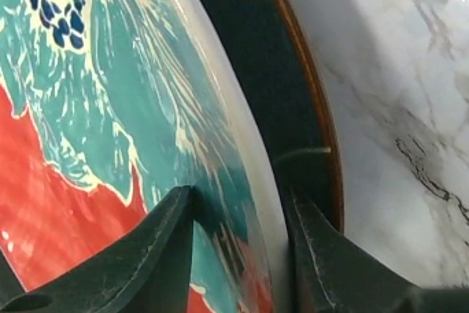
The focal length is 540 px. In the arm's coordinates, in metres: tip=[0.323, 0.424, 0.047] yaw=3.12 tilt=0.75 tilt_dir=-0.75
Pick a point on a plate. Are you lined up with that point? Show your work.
Plate: pixel (88, 96)
Where the gripper would land if it went straight down: (239, 199)
Error right in the picture: about -0.065 m
Error up in the picture: about 0.017 m
Picture right, in the arm's axes = (cos(yaw), sin(yaw)) = (cos(3.12), sin(3.12)) = (-1.000, 0.022)
Picture up, in the arm's axes = (-sin(yaw), cos(yaw)) = (-0.022, -1.000)
Move = error right * picture right + error up * picture up = -0.065 * (-1.000, 0.022) + 0.017 * (-0.022, -1.000) = (0.065, -0.018) m
Goal = tip + move = (0.323, 0.424) + (0.065, -0.018) = (0.388, 0.406) m
Distance to move = sqrt(0.065^2 + (-0.018)^2) = 0.067 m
Lined up (within 0.02 m)? 0.067 >= 0.02, so no
